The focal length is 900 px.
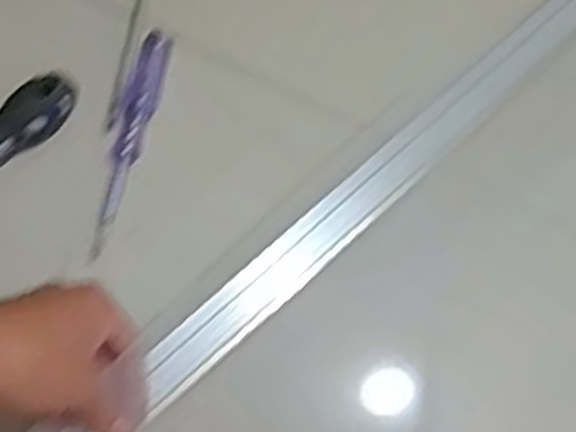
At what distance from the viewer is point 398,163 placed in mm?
574

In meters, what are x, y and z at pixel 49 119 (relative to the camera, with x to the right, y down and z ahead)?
(-0.145, -0.059, 0.531)

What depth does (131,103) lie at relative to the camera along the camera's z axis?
0.556m

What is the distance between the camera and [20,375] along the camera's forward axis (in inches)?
15.19

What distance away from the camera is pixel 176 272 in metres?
0.557

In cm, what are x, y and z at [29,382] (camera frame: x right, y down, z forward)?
(-11.5, 7.5, 39.1)

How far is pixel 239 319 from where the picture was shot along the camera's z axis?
531mm

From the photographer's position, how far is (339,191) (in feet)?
1.849

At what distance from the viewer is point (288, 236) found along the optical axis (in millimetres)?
550

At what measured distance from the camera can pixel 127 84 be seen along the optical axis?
56.2 centimetres

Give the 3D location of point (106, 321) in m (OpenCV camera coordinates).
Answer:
(-0.090, 0.052, 0.436)

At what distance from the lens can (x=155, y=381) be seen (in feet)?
1.666
